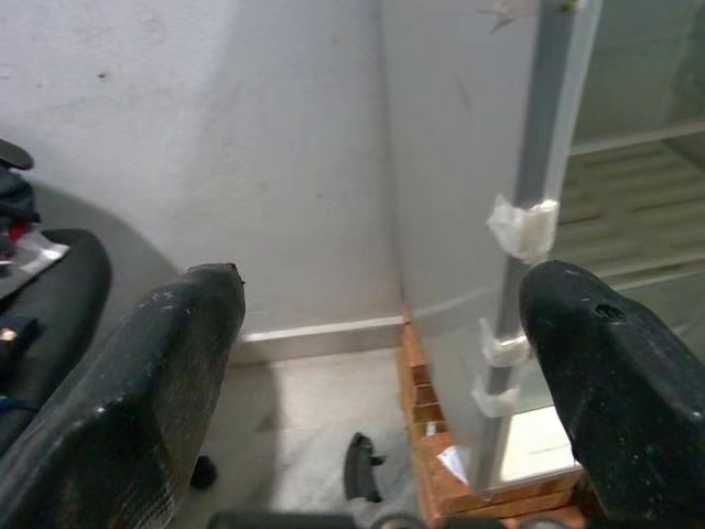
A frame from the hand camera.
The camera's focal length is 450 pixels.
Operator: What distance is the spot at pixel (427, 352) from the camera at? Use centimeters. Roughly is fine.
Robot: Approximately 72cm.
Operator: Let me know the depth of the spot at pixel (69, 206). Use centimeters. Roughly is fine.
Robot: 79cm from the camera.
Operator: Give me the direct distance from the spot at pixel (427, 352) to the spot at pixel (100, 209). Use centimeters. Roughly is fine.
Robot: I'd say 63cm.
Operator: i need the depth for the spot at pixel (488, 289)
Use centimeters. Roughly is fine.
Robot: I'd estimate 35cm.
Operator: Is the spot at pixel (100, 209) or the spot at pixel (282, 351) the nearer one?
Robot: Should be the spot at pixel (100, 209).
